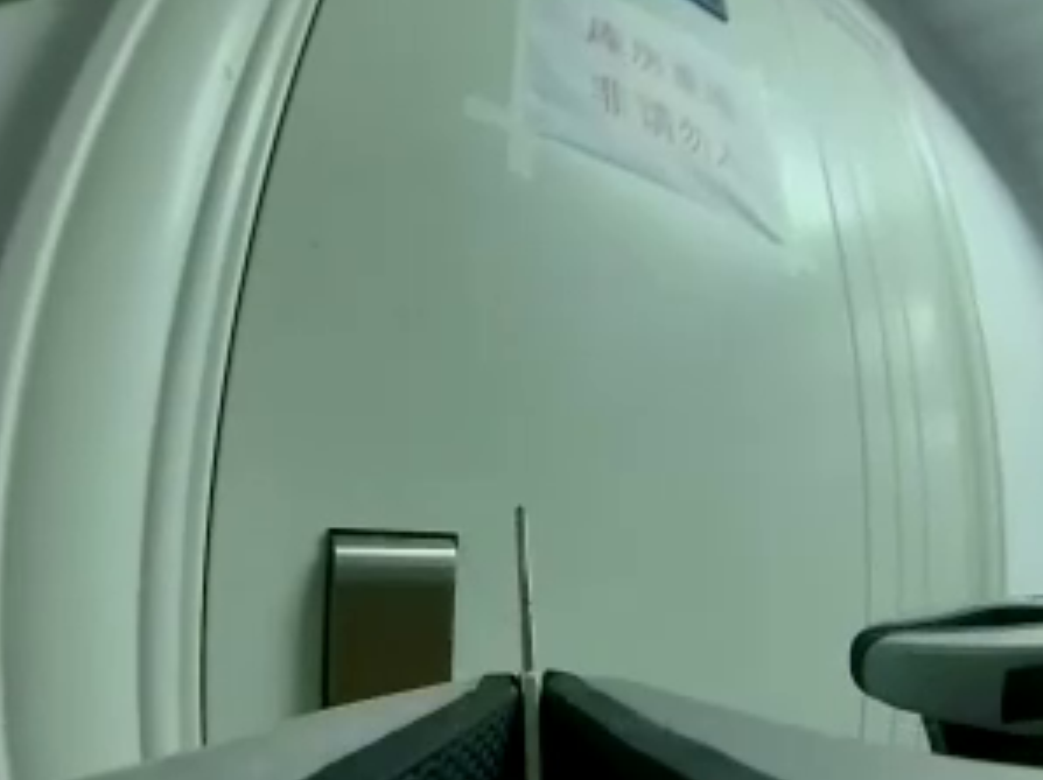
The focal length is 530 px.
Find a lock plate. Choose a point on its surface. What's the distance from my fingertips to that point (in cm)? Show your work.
Where the fingertips would meet: at (550, 659), depth ~ 11.0 cm
Lock plate: at (386, 617), depth ~ 25.8 cm
Ahead = object depth - fingertip depth = 25.8 - 11.0 = 14.8 cm
Right of the fingertips ~ -7.3 cm
Down from the fingertips ~ 5.0 cm
Total distance = sqrt(ahead**2 + right**2 + down**2) = sqrt(14.8**2 + (-7.3)**2 + 5.0**2) = 17.2 cm
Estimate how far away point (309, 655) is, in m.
0.245
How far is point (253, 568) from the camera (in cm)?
24.0
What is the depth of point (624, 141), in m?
0.399
